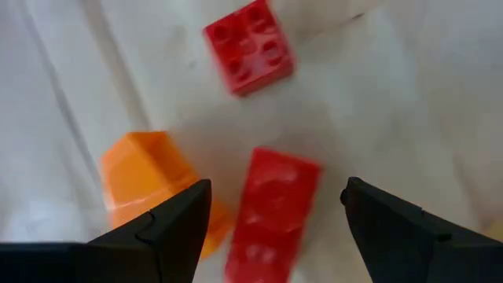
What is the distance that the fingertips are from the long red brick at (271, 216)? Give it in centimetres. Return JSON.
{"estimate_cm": 1.7}
